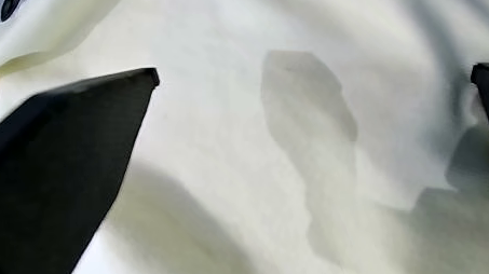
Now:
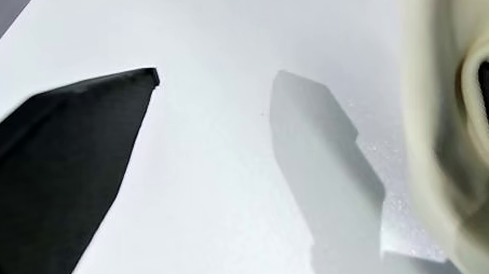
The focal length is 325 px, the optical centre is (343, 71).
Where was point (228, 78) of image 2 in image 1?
hidden
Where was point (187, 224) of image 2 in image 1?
out of view
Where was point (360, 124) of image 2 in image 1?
hidden
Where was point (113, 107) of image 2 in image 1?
on the gripper
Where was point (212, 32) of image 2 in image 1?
hidden
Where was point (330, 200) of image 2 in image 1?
hidden
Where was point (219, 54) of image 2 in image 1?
hidden
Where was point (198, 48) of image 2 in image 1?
out of view
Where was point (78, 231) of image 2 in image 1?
on the gripper
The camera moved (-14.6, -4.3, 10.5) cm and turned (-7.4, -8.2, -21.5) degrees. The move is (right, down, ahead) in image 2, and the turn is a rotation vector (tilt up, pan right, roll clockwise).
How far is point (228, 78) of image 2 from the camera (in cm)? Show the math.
In image 1: hidden, so can't triangulate
Depth ≈ 15.3 cm
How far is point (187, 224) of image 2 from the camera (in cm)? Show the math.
In image 1: out of view, so can't triangulate
Depth ≈ 13.6 cm
